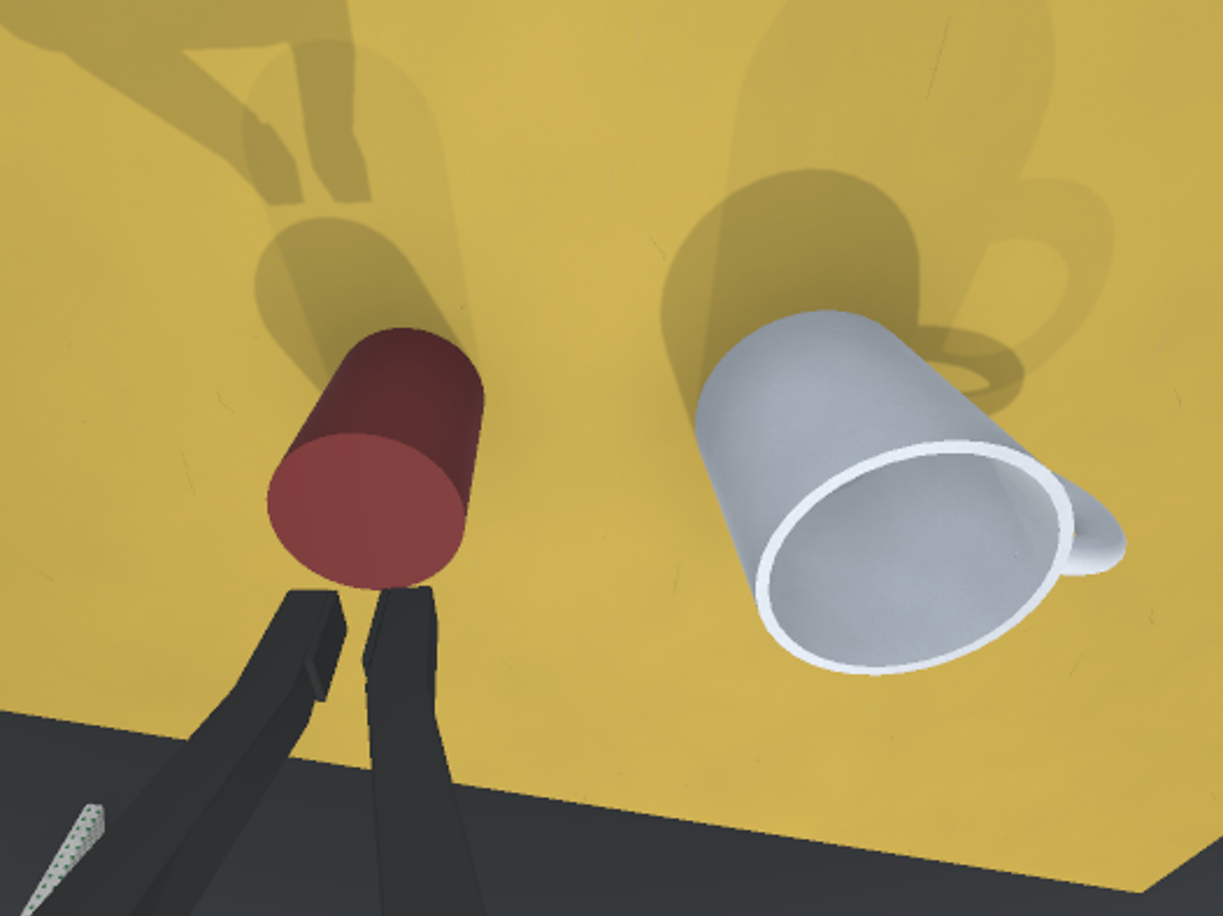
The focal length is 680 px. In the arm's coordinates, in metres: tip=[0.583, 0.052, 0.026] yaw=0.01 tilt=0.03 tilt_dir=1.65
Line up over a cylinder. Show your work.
Cylinder: pixel (382, 463)
Where the gripper would land: (404, 480)
Error right in the picture ~ -0.004 m
Error up in the picture ~ 0.005 m
Picture right, in the arm's axes = (cos(yaw), sin(yaw)) = (cos(0.01), sin(0.01)) = (1.000, 0.010)
Picture up, in the arm's axes = (-sin(yaw), cos(yaw)) = (-0.010, 1.000)
Move = error right * picture right + error up * picture up = -0.004 * (1.000, 0.010) + 0.005 * (-0.010, 1.000) = (-0.004, 0.005) m
New position = tip + move = (0.583, 0.052) + (-0.004, 0.005) = (0.579, 0.057) m
Length of the move = sqrt((-0.004)**2 + 0.005**2) = 0.006 m
Lined up already (within 0.02 m)? 0.006 < 0.02, so yes
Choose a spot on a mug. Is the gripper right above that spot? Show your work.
Mug: pixel (891, 528)
Where the gripper would land: (404, 480)
Error right in the picture ~ 0.138 m
Error up in the picture ~ -0.045 m
Picture right, in the arm's axes = (cos(yaw), sin(yaw)) = (cos(0.01), sin(0.01)) = (1.000, 0.010)
Picture up, in the arm's axes = (-sin(yaw), cos(yaw)) = (-0.010, 1.000)
Move = error right * picture right + error up * picture up = 0.138 * (1.000, 0.010) + (-0.045) * (-0.010, 1.000) = (0.138, -0.044) m
New position = tip + move = (0.583, 0.052) + (0.138, -0.044) = (0.721, 0.008) m
Length of the move = sqrt(0.138**2 + (-0.044)**2) = 0.145 m
Lined up (within 0.02 m)? 0.145 >= 0.02, so no
